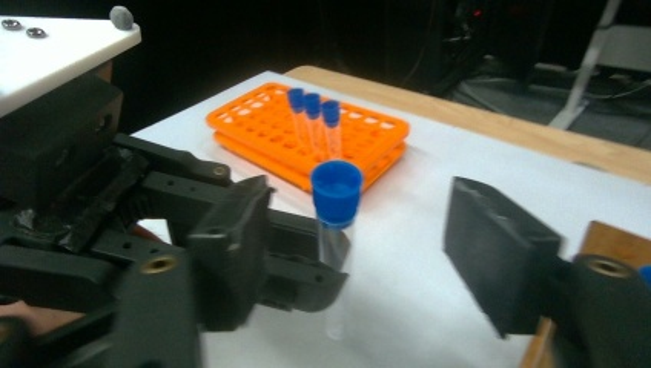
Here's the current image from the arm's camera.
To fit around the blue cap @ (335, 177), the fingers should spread 1.4 cm.
